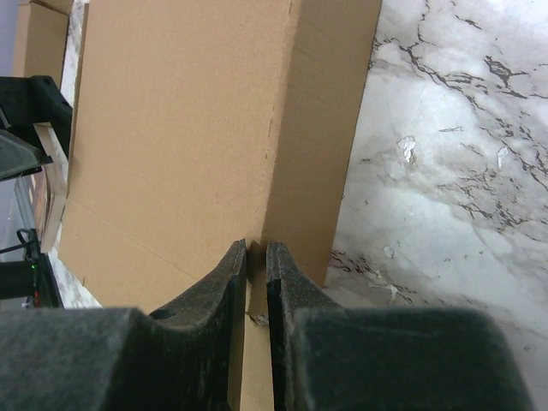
By how much should the gripper move forward to bring its tips level with the cardboard located at (219, 106)? Around 65 mm.
If I wanted my jaws lined up with the cardboard located at (219, 106), how far would I slide sideways? Left by 20 mm.
